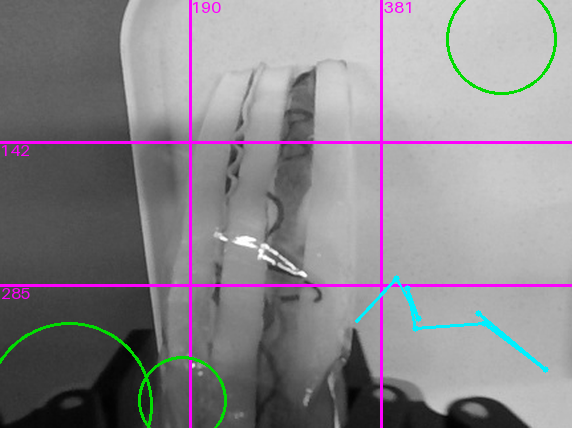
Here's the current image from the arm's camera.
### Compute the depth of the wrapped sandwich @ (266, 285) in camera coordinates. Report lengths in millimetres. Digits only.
146

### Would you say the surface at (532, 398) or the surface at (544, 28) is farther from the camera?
surface at (532, 398)

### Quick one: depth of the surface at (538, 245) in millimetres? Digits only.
196

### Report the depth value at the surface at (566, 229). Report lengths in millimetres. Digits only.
193

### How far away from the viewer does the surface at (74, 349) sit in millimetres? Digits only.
235

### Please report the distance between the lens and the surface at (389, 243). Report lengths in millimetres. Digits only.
203

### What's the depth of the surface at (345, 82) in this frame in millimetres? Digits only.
178

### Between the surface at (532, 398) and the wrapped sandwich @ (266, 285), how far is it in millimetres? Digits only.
142

